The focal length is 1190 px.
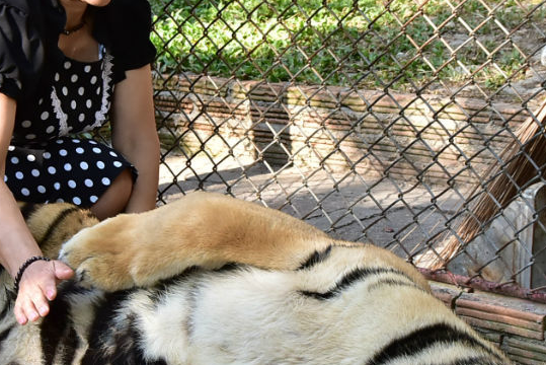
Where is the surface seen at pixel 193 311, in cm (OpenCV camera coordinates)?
(-19, 31, 287)

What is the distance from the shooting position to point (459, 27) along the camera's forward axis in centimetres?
642

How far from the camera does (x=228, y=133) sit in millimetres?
5505

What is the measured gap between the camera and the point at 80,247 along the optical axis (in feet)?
9.45

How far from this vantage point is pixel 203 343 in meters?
2.85

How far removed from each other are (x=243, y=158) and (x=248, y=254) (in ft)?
8.63

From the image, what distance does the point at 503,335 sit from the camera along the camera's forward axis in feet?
10.7

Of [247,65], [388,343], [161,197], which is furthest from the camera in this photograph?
[247,65]

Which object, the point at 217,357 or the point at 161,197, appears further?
the point at 161,197

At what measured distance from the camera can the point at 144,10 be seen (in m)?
3.48

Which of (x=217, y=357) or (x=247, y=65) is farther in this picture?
(x=247, y=65)

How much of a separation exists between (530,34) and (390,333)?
383cm

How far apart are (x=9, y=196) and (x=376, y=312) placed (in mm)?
966

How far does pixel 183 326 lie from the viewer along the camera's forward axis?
2.86 m

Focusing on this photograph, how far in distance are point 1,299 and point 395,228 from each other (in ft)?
6.58

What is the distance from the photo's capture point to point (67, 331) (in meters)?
2.94

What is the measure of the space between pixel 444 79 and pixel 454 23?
909 mm

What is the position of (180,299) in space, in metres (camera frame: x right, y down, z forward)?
(-0.22, 0.28, 2.88)

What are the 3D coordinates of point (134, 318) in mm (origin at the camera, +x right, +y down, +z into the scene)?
(-339, 333, 2898)

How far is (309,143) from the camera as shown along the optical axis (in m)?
5.26

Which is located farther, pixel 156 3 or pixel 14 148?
pixel 156 3

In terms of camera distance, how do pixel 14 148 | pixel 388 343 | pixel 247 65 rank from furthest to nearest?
pixel 247 65
pixel 14 148
pixel 388 343

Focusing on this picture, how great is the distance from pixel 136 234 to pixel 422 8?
4.15 ft
